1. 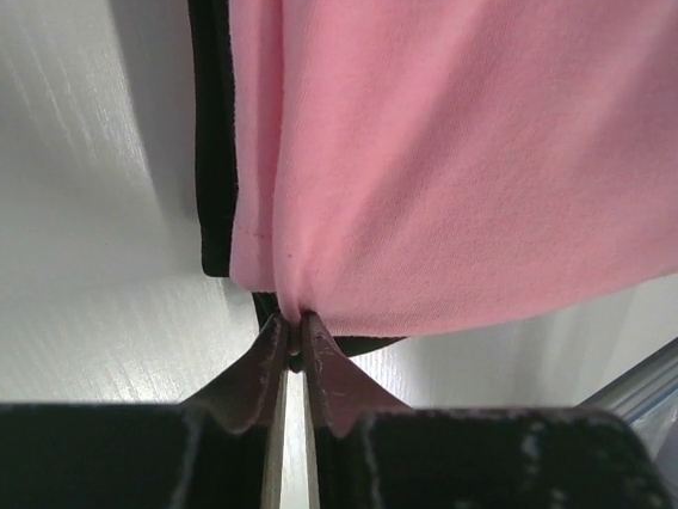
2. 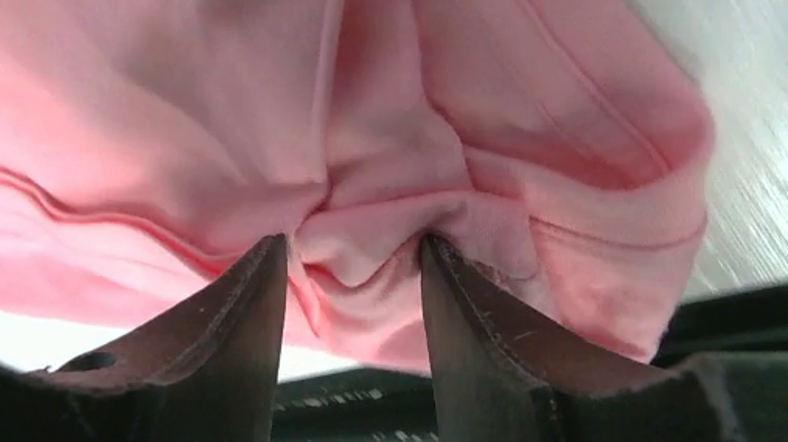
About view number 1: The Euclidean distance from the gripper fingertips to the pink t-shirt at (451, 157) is 8 cm.
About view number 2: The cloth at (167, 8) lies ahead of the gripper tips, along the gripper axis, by 3 cm.
